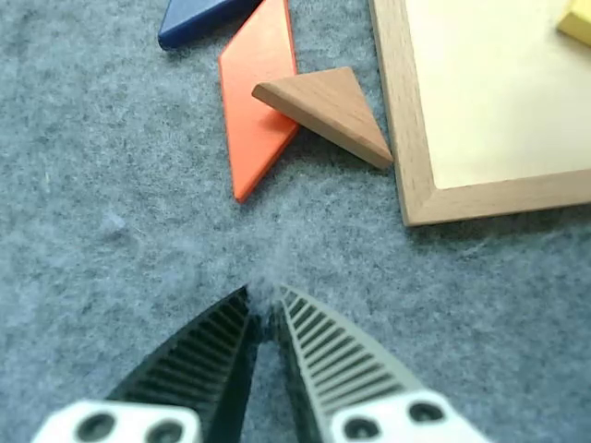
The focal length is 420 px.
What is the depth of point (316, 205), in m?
0.134
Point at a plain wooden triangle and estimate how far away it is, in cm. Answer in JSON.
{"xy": [331, 105], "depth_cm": 12.2}
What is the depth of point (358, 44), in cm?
13.9
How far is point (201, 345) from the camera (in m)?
0.099
